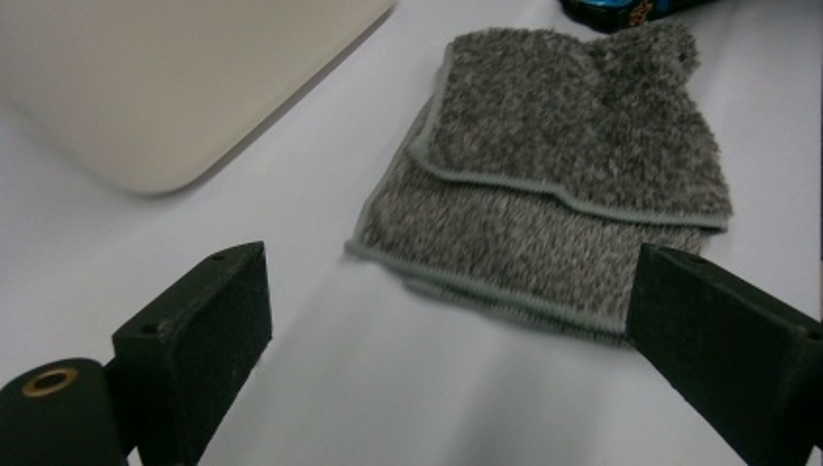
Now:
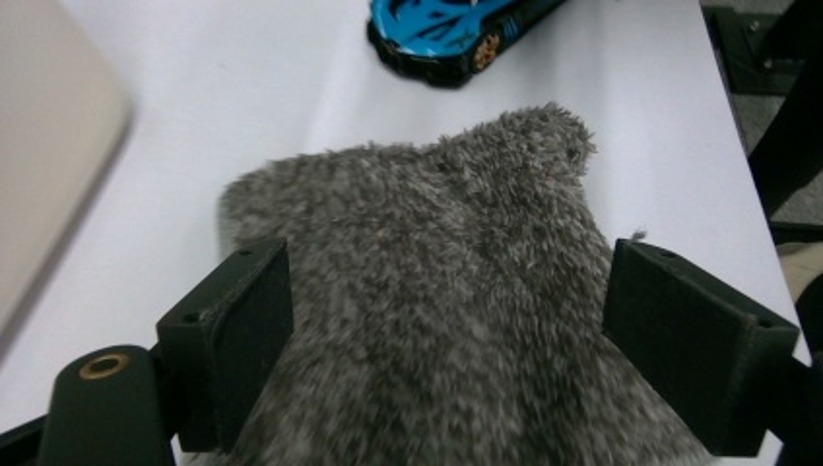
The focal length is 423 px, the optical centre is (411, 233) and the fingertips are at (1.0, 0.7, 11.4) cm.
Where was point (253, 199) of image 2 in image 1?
[470, 44]
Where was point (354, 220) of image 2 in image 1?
[529, 66]
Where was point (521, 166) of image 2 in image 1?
[645, 50]
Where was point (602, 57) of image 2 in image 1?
[729, 34]
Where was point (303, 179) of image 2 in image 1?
[505, 39]
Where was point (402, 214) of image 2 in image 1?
[559, 70]
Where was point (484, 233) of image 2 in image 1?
[607, 92]
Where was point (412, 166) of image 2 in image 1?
[575, 45]
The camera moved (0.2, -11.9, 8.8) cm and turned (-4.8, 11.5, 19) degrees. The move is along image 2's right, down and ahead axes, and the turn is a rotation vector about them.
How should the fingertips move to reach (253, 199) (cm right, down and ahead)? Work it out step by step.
In image 1: (470, 44)
Lens distortion: small
Corrected for the turn = (470, 44) rotated by (4.8, -11.5, -19) degrees = (313, 3)
Shift in y = 3 - 199 = -196 px
Pixels from centre = 3 - 233 = -230 px
Depth = (focal length * move down - pixels from centre * move ahead) / shift = (423 * (-11.9) - (-230) * 8.8) / (-196) = (-5033.7 - (-2024)) / (-196) = -3009.7 / (-196) = 15.4 cm
Right of the camera = (x - centre x) * depth / focal length = (253 - 411) * 15.4 / 423 = -5.8 cm
Down from the camera = (y - centre y) * depth / focal length = (199 - 233) * 15.4 / 423 = -1.2 cm
Offset = (right, down, depth) - fingertips = (-5.8, -1.2, 15.4) - (1.0, 0.7, 11.4) = (-6.8, -1.9, 4.0) cm
Is that point where the fingertips would close? no
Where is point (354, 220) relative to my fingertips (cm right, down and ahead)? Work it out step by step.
In image 1: (529, 66)
Lens distortion: small
Corrected for the turn = (529, 66) rotated by (4.8, -11.5, -19) degrees = (379, 12)
Shift in y = 12 - 220 = -208 px
Pixels from centre = 12 - 233 = -221 px
Depth = (focal length * move down - pixels from centre * move ahead) / shift = (423 * (-11.9) - (-221) * 8.8) / (-208) = (-5033.7 - (-1944.8)) / (-208) = -3088.9 / (-208) = 14.9 cm
Right of the camera = (x - centre x) * depth / focal length = (354 - 411) * 14.9 / 423 = -2.0 cm
Down from the camera = (y - centre y) * depth / focal length = (220 - 233) * 14.9 / 423 = -0.5 cm
Offset = (right, down, depth) - fingertips = (-2.0, -0.5, 14.9) - (1.0, 0.7, 11.4) = (-3.0, -1.2, 3.5) cm
Is that point where the fingertips would close? no
